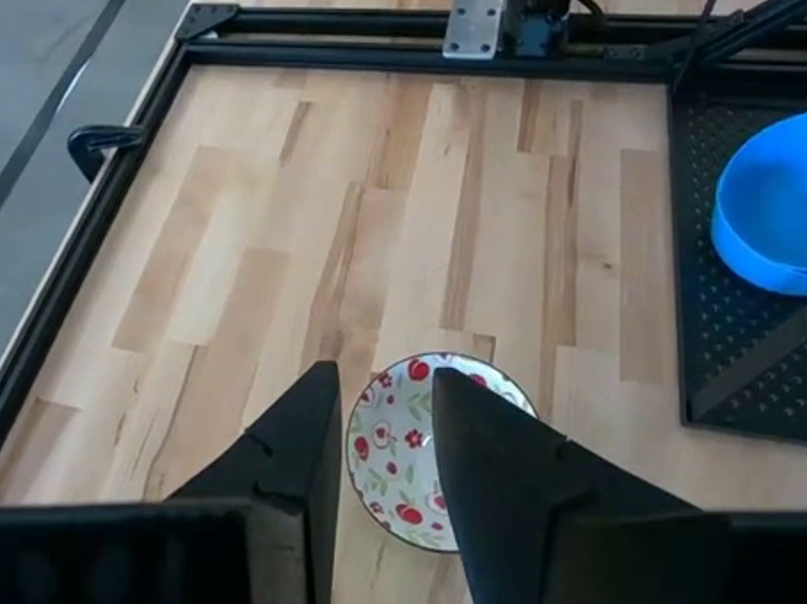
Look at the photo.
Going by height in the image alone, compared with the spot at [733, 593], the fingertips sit higher.
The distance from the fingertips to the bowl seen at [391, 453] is 29 cm.
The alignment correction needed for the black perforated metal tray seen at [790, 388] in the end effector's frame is 29 cm to the right and 14 cm down.
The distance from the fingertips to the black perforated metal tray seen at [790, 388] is 40 cm.
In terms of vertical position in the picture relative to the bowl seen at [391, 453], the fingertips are further up.
